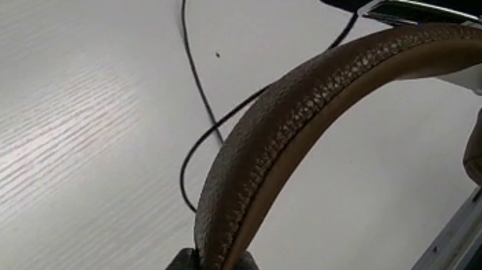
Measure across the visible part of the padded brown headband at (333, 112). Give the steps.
True size ≈ 8.2 cm
Edge pixels: (195, 233), (436, 24)
Size in pixels = √((436 − 195)² + (233 − 24)²) = 319 px
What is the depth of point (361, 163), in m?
0.511
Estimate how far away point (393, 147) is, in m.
0.535
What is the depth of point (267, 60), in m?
0.498
